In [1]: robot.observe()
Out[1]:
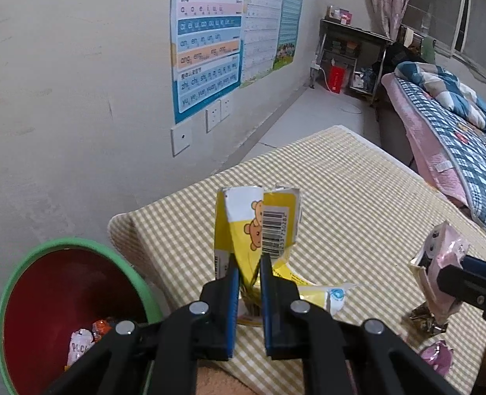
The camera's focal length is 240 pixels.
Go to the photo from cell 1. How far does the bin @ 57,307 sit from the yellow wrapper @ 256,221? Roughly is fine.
The distance separating the yellow wrapper @ 256,221 and the bin @ 57,307 is roughly 37 centimeters.
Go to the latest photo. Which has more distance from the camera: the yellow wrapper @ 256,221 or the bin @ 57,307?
Of the bin @ 57,307 and the yellow wrapper @ 256,221, the one sitting further away is the bin.
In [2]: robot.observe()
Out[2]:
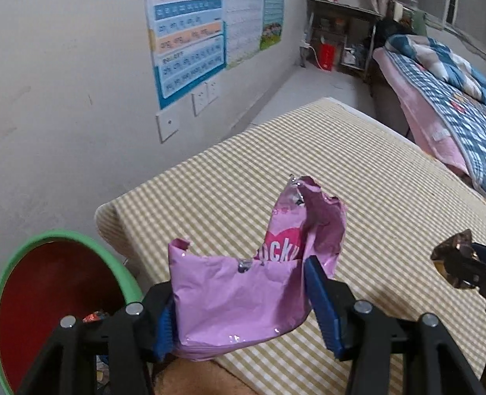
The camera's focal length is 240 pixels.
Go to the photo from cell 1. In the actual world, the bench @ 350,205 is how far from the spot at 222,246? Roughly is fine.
The segment joining the bench @ 350,205 and the spot at 222,246 has a length of 31 centimeters.
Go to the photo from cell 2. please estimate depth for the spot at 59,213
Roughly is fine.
The z-distance from the camera to the spot at 59,213 is 38 centimeters.
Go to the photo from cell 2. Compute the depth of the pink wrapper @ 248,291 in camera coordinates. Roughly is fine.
The pink wrapper @ 248,291 appears at a camera distance of 10 centimeters.
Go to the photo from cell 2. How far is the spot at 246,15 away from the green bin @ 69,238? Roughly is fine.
The straight-line distance between the spot at 246,15 and the green bin @ 69,238 is 104 centimeters.
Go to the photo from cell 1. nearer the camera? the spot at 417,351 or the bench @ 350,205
Of the two, the spot at 417,351 and the bench @ 350,205, the one nearest the camera is the spot at 417,351.
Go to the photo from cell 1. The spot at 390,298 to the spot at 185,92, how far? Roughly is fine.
The spot at 390,298 and the spot at 185,92 sit about 66 centimeters from each other.
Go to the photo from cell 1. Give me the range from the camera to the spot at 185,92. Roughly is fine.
The camera sees the spot at 185,92 at a depth of 61 centimeters.
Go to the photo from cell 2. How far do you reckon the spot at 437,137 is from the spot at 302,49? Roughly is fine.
The spot at 437,137 and the spot at 302,49 are 195 centimeters apart.
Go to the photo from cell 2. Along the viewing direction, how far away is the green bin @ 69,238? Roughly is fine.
The estimated depth of the green bin @ 69,238 from the camera is 23 centimeters.
